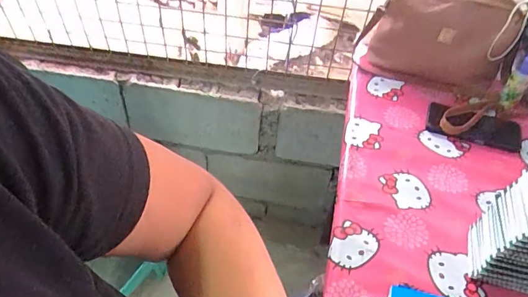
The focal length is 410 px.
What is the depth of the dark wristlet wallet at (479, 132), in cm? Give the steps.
Endpoints: (426, 116), (521, 139)
Real size ≈ 18.4 cm
Apparent size = √((521 - 426)² + (139 - 116)²) = 98 px
Distance = focal length · real size / apparent size = 410 · 18.4 / 98 = 77.0 cm
